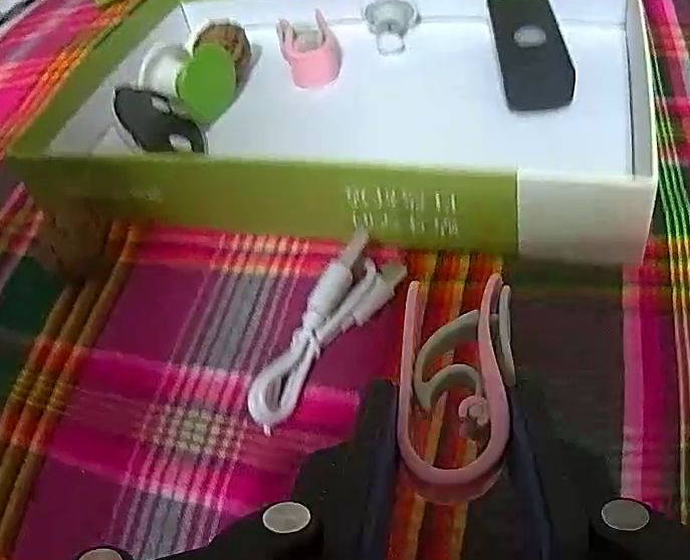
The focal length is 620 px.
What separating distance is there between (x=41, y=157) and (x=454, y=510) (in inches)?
7.52

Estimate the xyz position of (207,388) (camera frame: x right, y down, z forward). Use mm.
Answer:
(-41, 32, 180)

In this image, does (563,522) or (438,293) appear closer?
(563,522)

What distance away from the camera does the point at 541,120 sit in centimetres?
21.7

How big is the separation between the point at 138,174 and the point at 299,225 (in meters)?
0.061

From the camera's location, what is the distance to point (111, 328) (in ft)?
0.667

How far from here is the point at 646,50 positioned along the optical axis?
17.6 centimetres

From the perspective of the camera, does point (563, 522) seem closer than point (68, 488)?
Yes

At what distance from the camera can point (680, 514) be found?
0.123 meters

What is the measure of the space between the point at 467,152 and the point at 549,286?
66mm

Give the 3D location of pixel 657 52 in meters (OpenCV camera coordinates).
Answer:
(0.136, -0.101, 0.234)

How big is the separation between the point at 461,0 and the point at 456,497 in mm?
232

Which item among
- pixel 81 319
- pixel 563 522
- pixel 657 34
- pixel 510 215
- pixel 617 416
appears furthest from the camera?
pixel 657 34

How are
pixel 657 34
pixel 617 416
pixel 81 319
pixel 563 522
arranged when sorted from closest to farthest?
pixel 563 522, pixel 617 416, pixel 81 319, pixel 657 34

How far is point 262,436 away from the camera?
0.166 metres

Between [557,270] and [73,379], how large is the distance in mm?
161

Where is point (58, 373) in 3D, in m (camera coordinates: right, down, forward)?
(-0.100, 0.033, 0.197)

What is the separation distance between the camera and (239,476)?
159 millimetres

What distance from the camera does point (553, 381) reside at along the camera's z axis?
15.5cm

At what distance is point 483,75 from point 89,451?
0.205 metres

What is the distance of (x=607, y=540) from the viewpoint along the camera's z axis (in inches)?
2.80

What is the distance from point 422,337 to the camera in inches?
6.83

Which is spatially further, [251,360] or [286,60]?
[286,60]
